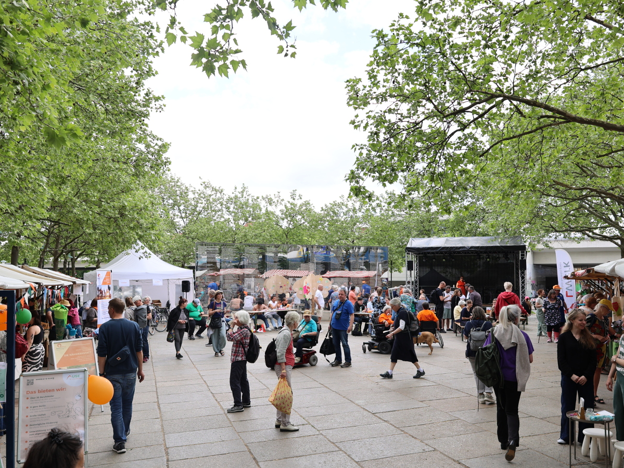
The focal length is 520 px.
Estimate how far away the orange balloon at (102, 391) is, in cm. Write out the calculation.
Edge pixels: (100, 376), (100, 404)
Actual span ≈ 30.6 cm
Span in pixels = 404 - 376 = 28 px
Distance = focal length · actual span / span in pixels = 520 · 30.6 / 28 = 568.3 cm
